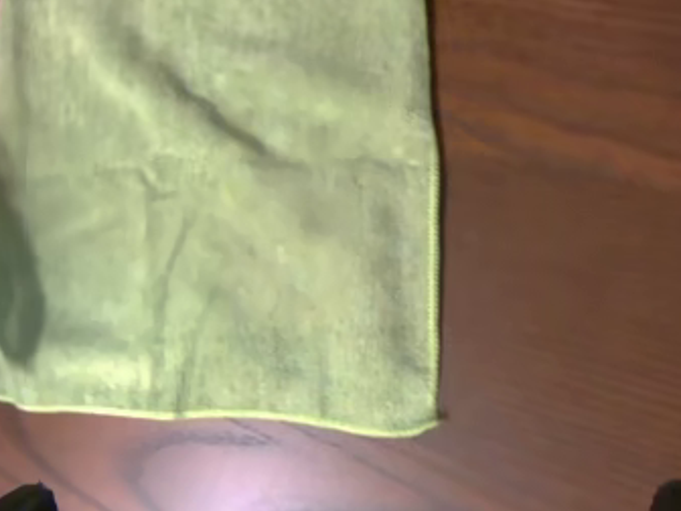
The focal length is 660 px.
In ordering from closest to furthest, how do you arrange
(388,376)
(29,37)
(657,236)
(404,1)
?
(657,236), (388,376), (404,1), (29,37)

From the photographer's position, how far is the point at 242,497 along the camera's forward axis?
357 millimetres

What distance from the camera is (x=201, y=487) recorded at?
0.365m

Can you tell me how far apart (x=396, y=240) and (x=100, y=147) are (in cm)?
19.9

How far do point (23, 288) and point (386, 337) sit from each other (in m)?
0.238

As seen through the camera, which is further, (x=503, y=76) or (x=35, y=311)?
(x=35, y=311)

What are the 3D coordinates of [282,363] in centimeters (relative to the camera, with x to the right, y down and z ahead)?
(-3.1, 6.0, 35.8)

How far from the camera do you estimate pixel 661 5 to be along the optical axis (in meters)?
0.326

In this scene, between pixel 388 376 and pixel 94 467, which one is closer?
pixel 388 376

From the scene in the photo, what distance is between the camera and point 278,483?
13.86 inches

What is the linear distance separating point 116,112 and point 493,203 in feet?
0.779

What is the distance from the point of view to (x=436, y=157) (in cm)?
35.0

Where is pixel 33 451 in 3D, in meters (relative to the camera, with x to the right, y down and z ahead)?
(-0.190, 0.121, 0.401)

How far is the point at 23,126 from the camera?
1.422 ft

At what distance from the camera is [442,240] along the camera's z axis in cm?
34.3

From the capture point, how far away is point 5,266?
42.4 cm

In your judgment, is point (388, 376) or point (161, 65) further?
point (161, 65)

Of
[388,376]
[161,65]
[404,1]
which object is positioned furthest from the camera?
[161,65]

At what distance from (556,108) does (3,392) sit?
369 millimetres

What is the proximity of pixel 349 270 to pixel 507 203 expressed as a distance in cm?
8.9

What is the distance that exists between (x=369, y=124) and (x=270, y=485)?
204 mm

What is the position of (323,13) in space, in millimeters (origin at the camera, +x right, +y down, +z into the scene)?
(-10, -136, 379)

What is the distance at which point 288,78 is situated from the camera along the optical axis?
0.380 metres
